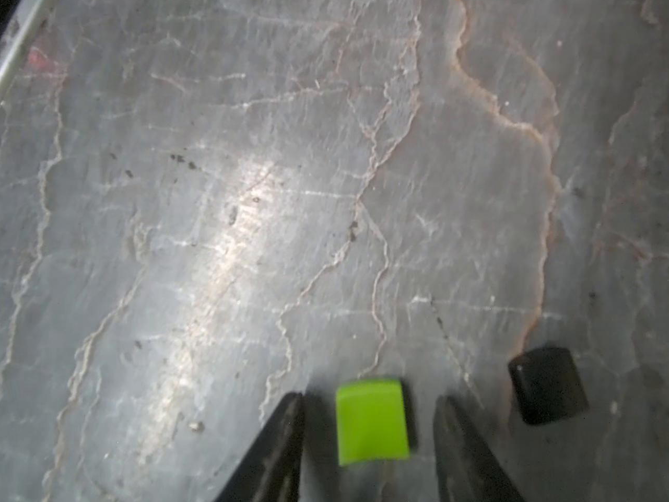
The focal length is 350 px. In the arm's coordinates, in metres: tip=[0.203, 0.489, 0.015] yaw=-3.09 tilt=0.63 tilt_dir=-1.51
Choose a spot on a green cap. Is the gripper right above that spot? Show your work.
Green cap: at (371, 420)
Spot straight below the gripper: (375, 411)
Offset right in the picture ≈ -0.001 m
Offset up in the picture ≈ -0.001 m
Picture right, in the arm's axes = (cos(yaw), sin(yaw)) = (cos(-3.09), sin(-3.09)) = (-0.999, -0.052)
Picture up, in the arm's axes = (-sin(yaw), cos(yaw)) = (0.052, -0.999)
Move = offset right * picture right + offset up * picture up = -0.001 * (-0.999, -0.052) + (-0.001) * (0.052, -0.999) = (0.001, 0.001) m
Goal = tip + move = (0.203, 0.489) + (0.001, 0.001) = (0.204, 0.490) m
Length of the move = sqrt(0.001^2 + 0.001^2) = 0.001 m
Lined up (within 0.02 m)? 0.001 < 0.02, so yes
